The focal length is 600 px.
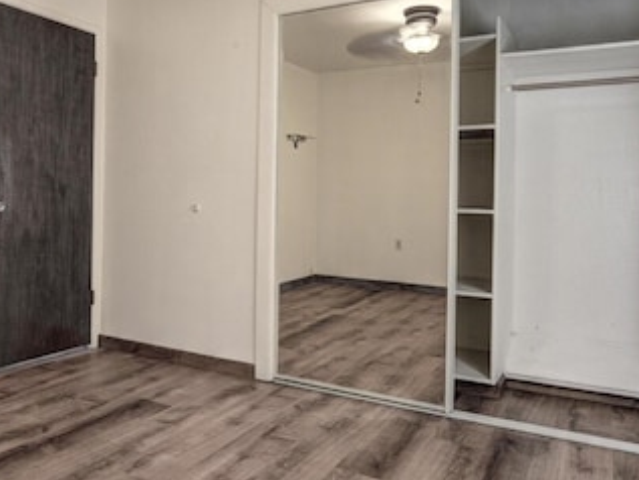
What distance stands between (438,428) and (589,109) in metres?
1.97

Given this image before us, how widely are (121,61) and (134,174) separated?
32.3 inches

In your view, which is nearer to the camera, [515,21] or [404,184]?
[515,21]

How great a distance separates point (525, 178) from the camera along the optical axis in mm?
3866

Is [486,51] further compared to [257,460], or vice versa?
[486,51]

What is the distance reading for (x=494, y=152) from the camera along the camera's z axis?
3.61 meters

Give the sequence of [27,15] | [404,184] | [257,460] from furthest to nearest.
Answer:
1. [404,184]
2. [27,15]
3. [257,460]

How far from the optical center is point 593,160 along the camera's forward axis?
371 centimetres

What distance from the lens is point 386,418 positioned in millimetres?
3176

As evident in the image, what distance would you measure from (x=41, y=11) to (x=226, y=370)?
8.41 feet

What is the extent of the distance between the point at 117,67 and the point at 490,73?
96.2 inches

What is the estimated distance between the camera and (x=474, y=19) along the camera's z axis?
3.66 m

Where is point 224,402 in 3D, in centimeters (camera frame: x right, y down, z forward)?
(-52, 86, 323)

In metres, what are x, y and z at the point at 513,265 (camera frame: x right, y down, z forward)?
(1.12, 0.14, 3.93)

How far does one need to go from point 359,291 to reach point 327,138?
123 cm

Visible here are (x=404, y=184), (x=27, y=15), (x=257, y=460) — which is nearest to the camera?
(x=257, y=460)

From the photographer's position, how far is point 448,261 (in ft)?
10.6

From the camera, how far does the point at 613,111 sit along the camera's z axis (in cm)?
365

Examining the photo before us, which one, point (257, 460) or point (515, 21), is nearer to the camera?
point (257, 460)

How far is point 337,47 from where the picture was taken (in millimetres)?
4150

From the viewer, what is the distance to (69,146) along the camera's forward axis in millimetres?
3813

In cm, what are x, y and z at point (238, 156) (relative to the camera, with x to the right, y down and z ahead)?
(-51, -52, 368)

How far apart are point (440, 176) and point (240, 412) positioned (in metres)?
2.16
